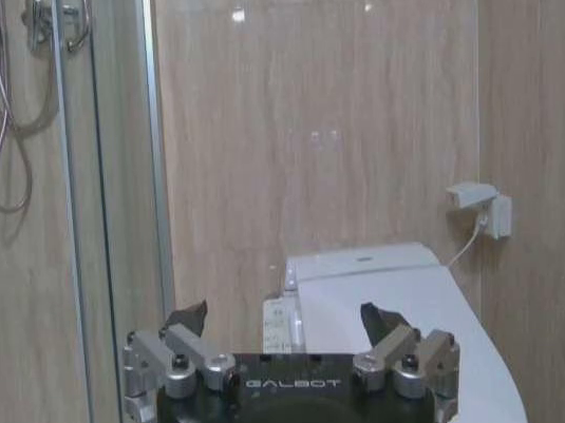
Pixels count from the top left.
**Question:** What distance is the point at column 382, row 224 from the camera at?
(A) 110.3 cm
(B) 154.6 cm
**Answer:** (A) 110.3 cm

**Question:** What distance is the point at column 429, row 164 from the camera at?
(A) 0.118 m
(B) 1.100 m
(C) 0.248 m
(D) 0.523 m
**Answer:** (B) 1.100 m

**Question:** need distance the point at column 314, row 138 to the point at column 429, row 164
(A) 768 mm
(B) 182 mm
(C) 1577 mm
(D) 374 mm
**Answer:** (D) 374 mm

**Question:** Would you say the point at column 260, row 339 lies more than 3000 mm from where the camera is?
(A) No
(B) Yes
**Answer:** (A) No

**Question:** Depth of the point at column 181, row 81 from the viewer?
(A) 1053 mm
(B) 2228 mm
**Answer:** (A) 1053 mm

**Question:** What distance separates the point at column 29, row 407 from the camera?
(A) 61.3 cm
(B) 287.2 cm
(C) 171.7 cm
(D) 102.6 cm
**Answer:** (D) 102.6 cm

